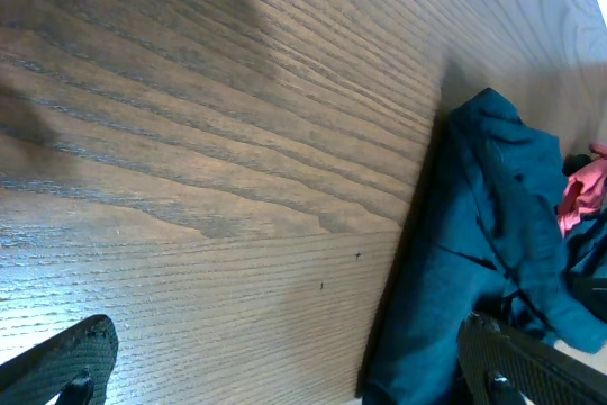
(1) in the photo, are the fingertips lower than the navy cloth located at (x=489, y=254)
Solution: yes
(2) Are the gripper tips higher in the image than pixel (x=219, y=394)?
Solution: yes
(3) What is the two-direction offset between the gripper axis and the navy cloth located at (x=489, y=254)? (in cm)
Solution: 16.2 centimeters to the right, 9.4 centimeters down
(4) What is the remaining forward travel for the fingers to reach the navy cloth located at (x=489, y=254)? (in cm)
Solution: ~17.4 centimeters
